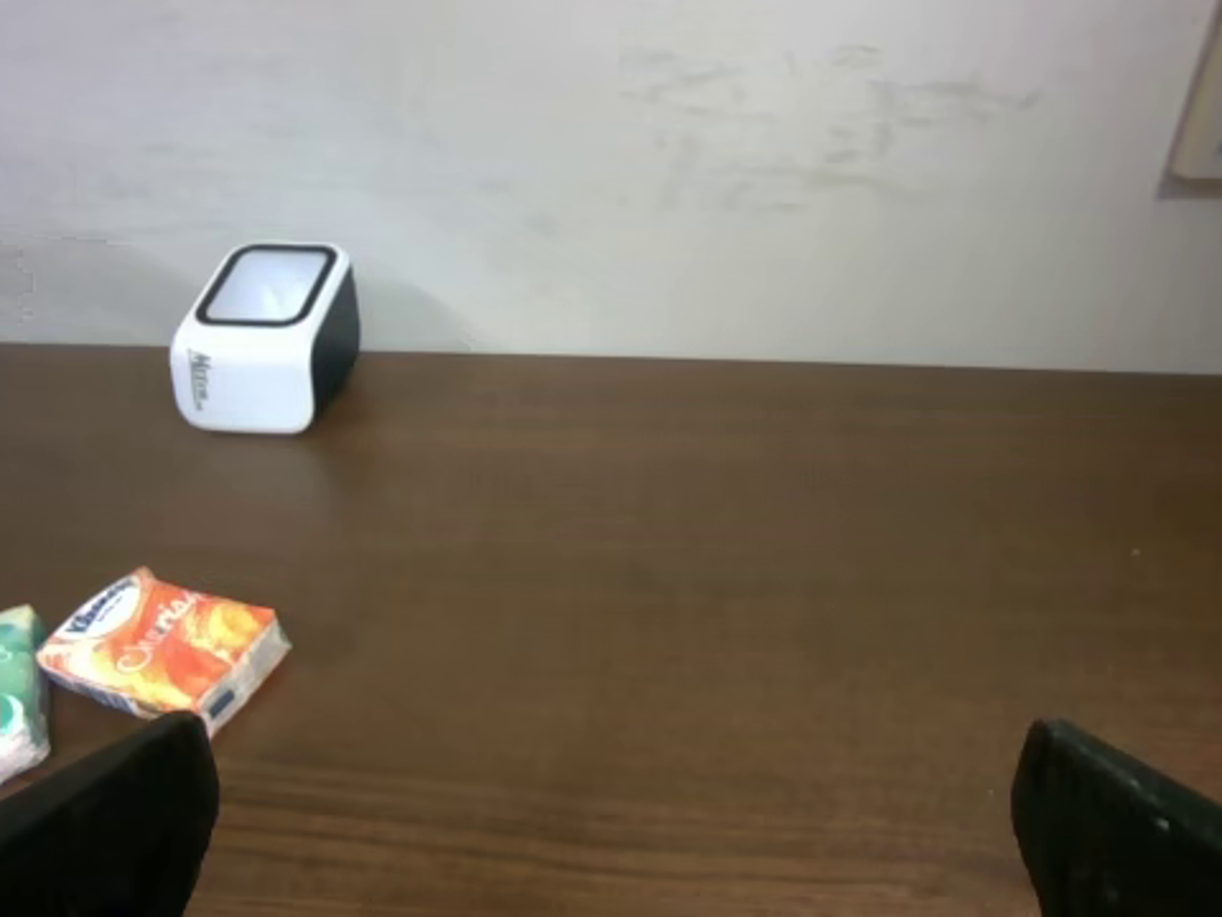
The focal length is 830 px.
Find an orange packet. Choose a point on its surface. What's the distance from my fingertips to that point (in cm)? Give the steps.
Where the fingertips would meet: at (609, 758), depth ≈ 9.5 cm
Orange packet: at (164, 648), depth ≈ 31.0 cm
Forward = object depth − fingertip depth = 31.0 − 9.5 = 21.5 cm
Right of the fingertips ≈ -16.9 cm
Down from the fingertips ≈ 3.8 cm
Distance = √(forward² + right² + down²) = √(21.5² + (-16.9)² + 3.8²) = 27.6 cm
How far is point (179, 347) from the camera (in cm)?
49.9
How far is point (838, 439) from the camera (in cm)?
52.3
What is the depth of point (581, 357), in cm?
63.0
